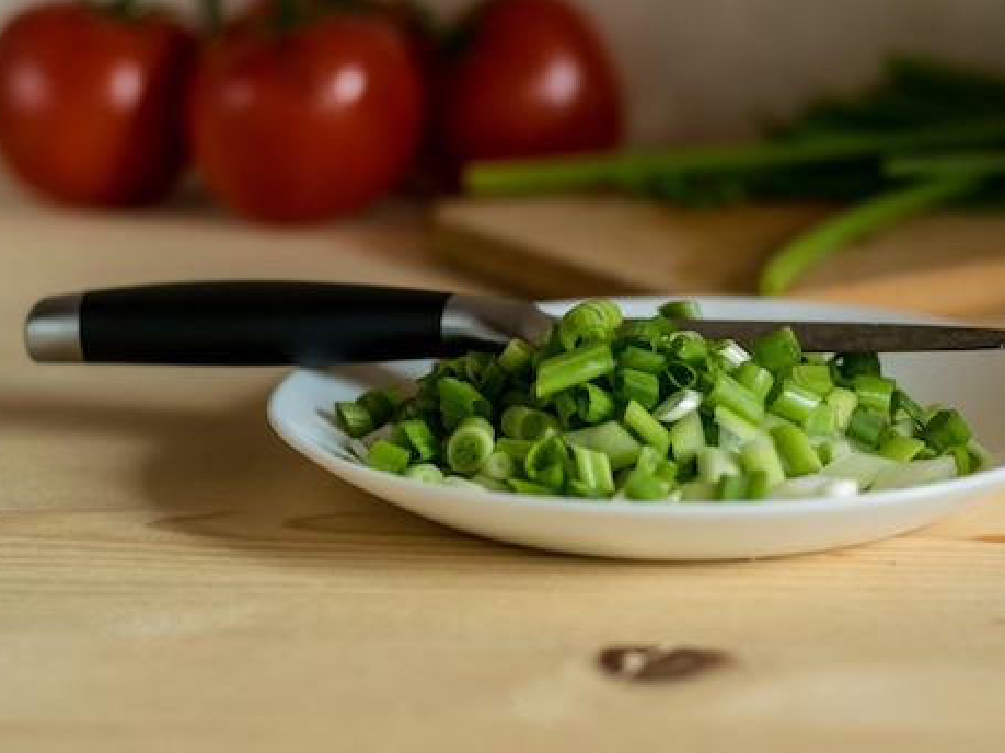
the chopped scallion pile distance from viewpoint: 57.4 cm
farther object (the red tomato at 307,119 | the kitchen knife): the red tomato
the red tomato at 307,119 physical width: 7.7 cm
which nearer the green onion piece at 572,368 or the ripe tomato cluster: the green onion piece
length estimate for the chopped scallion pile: 13.0 cm
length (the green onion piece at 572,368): 1.7 cm
